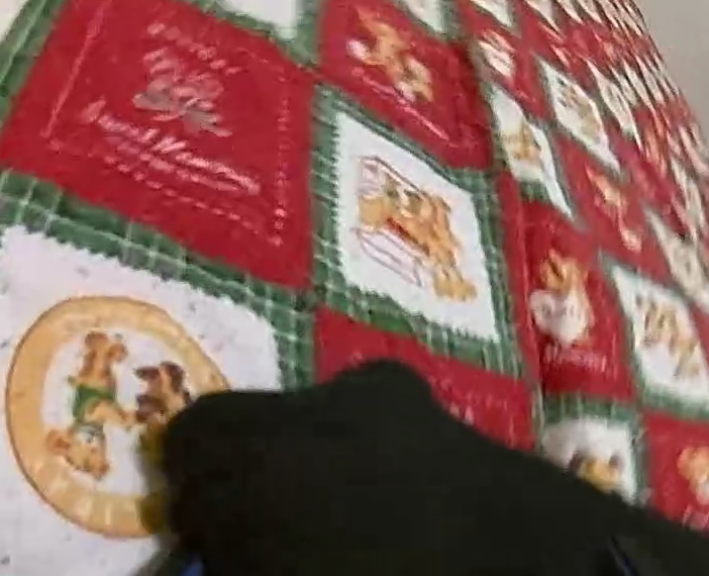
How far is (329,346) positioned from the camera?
169 mm

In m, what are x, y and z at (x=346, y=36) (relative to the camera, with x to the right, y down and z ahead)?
(-0.005, -0.109, 0.253)

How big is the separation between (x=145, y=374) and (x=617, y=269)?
0.263 metres

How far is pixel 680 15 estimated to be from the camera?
1.779 meters

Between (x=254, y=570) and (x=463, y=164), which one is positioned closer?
(x=254, y=570)

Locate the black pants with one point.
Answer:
(387,483)

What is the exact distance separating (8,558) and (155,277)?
0.072 meters

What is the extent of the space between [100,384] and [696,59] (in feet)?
7.247

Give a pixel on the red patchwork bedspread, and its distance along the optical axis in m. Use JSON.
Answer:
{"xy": [124, 99], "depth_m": 0.159}

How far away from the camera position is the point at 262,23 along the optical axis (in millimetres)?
217

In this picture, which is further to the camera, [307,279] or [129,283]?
[307,279]

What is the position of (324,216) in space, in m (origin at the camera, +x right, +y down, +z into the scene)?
(-0.009, -0.022, 0.192)

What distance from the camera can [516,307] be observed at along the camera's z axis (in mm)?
244

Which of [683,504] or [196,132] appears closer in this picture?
[196,132]

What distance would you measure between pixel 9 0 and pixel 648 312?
0.316 metres

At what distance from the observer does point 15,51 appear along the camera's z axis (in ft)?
0.463

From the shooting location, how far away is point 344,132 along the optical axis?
0.721 feet

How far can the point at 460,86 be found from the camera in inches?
12.03

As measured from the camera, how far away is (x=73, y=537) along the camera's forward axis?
0.101m
